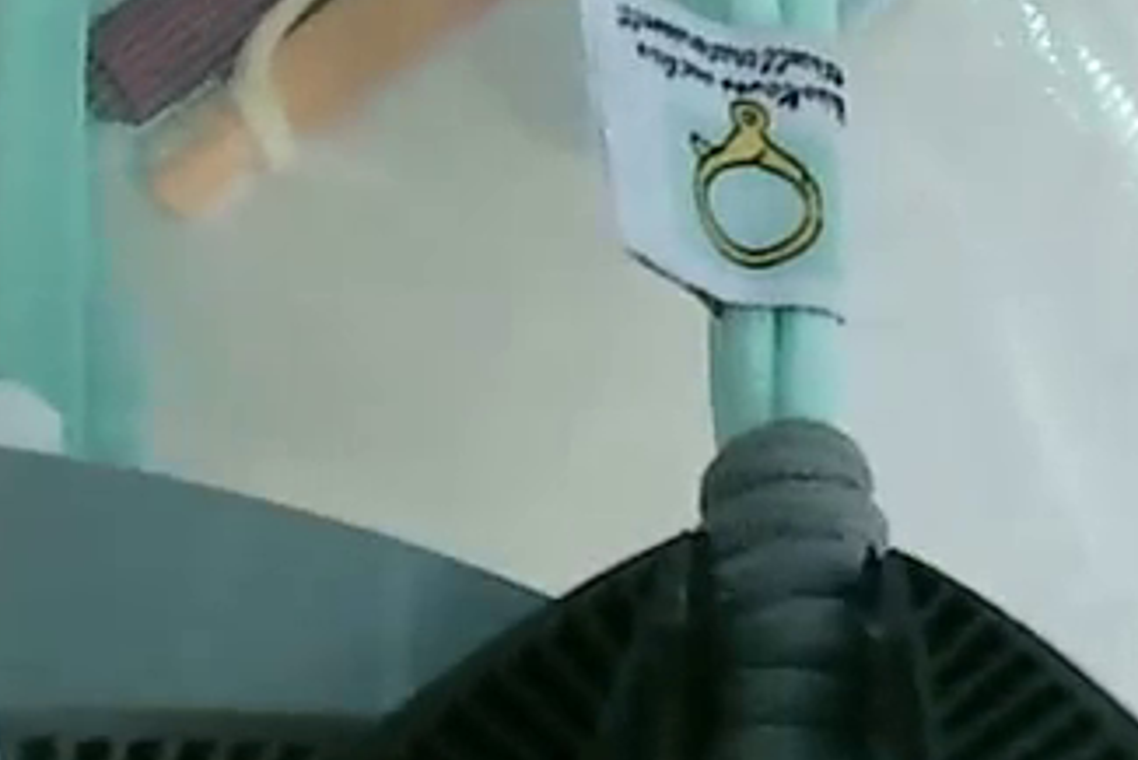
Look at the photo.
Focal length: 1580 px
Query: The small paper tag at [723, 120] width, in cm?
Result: 2.3 centimetres.
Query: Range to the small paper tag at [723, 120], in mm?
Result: 155 millimetres.
